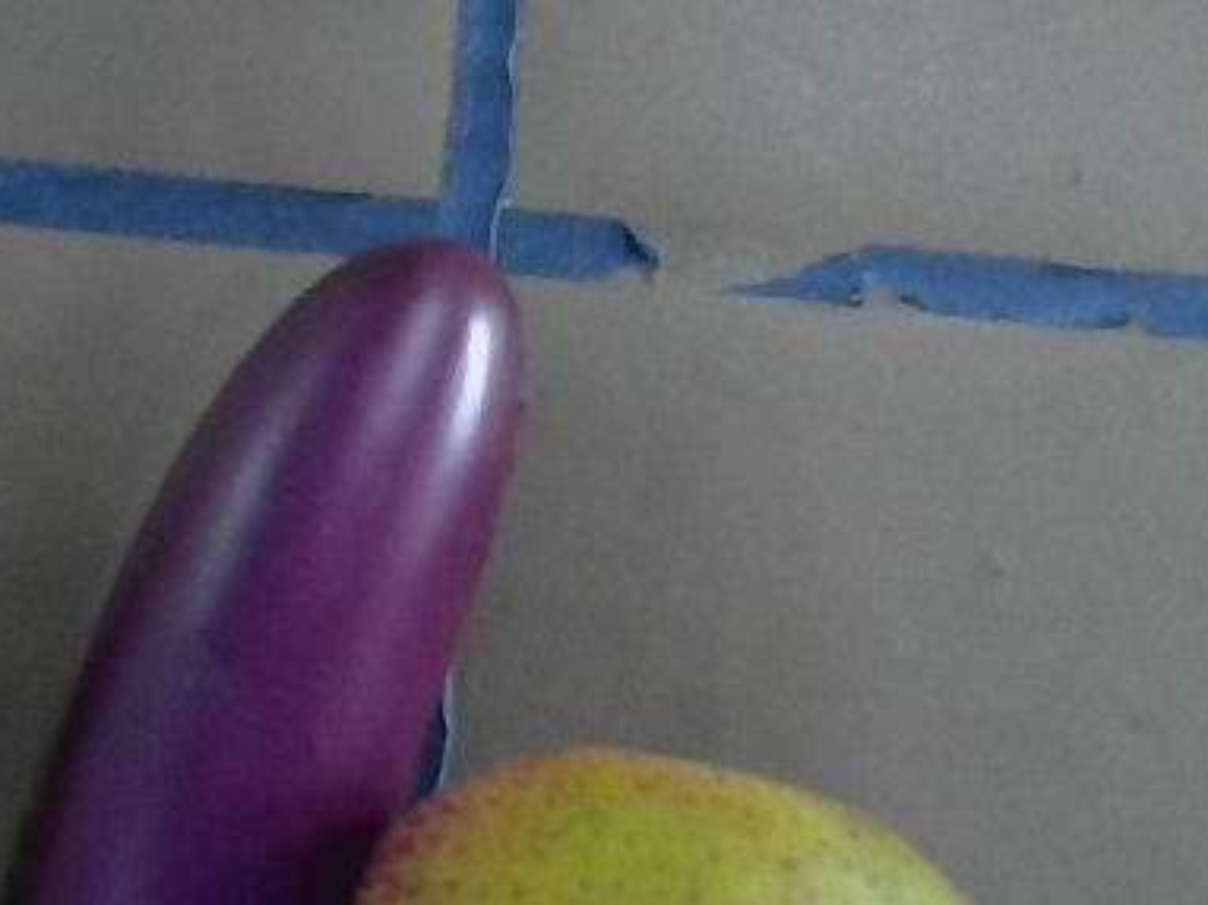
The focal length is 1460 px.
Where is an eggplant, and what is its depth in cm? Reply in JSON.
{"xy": [254, 704], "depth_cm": 16.5}
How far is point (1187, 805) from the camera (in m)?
0.208
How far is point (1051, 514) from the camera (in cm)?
21.5
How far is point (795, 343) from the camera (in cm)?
21.8
